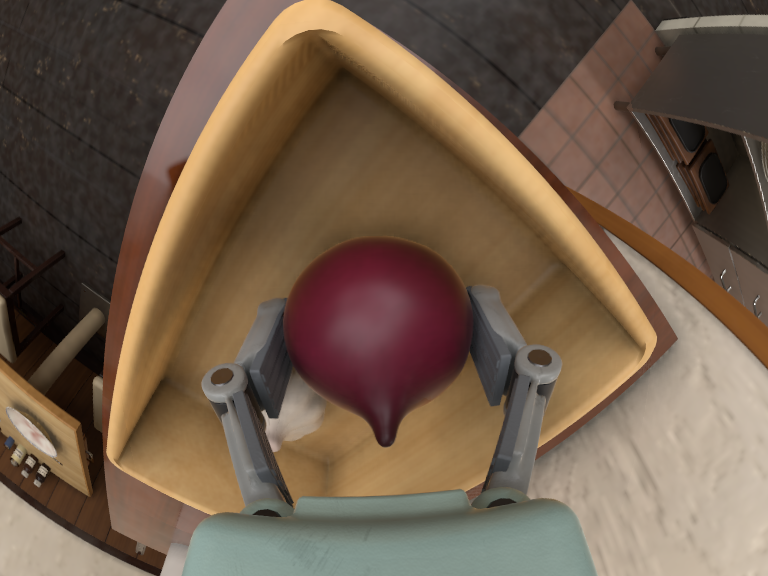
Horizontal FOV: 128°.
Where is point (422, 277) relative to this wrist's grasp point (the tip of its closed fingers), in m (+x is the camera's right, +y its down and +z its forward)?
(0.014, -0.019, -0.031)

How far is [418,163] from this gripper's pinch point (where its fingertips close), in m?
0.072

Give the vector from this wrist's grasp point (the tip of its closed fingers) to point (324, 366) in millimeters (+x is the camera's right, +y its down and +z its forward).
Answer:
(-17, 8, -31)

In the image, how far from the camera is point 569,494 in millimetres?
242

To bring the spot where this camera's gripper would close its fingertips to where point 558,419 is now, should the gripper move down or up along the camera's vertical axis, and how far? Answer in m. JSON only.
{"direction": "down", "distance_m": 0.037}

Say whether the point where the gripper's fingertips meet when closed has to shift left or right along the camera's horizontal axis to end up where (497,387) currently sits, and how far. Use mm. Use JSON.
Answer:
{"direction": "right", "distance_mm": 39}

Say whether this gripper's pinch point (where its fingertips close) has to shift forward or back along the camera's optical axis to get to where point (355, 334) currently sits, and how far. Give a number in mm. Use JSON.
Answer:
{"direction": "back", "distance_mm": 36}

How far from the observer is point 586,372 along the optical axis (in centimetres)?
12.1

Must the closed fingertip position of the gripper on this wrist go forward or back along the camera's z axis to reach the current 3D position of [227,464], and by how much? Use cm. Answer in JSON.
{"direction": "forward", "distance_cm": 5.7}

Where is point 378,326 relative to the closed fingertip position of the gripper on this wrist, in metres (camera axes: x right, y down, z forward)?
(0.000, -0.005, -0.037)

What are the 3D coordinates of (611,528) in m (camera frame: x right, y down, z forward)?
(0.184, 0.195, 0.188)

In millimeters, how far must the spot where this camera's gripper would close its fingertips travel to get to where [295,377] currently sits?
73

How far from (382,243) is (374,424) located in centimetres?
5.8

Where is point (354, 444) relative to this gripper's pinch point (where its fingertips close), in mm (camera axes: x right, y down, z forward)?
(-20, 99, 100)

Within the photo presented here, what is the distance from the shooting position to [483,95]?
897 mm

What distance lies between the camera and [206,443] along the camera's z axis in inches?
7.61

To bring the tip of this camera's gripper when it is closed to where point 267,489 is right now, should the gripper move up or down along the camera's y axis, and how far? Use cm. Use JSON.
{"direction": "down", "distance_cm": 3.3}

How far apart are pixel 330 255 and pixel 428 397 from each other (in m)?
0.058

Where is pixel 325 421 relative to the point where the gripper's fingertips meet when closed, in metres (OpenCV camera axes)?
(-0.039, 0.077, 0.090)

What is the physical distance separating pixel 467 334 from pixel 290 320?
0.198ft
